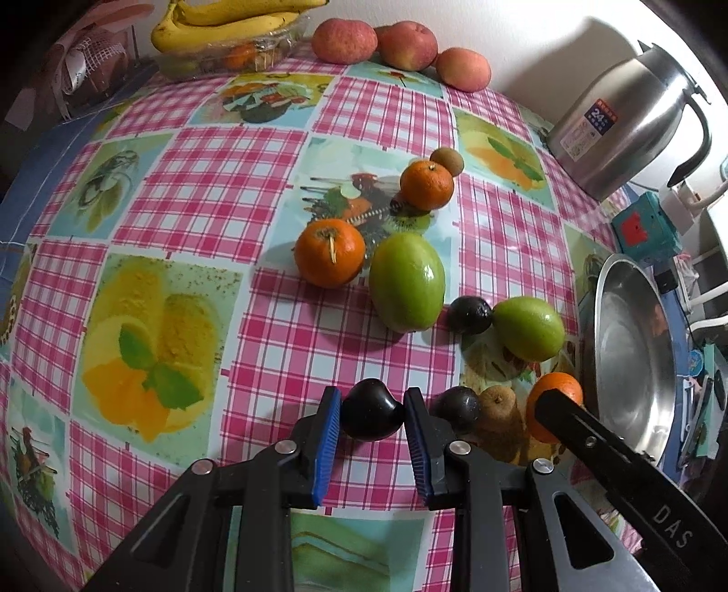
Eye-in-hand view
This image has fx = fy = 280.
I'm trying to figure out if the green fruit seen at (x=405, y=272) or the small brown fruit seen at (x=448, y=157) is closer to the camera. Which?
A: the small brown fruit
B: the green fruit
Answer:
B: the green fruit
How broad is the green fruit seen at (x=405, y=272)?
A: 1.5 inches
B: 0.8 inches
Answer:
A: 1.5 inches
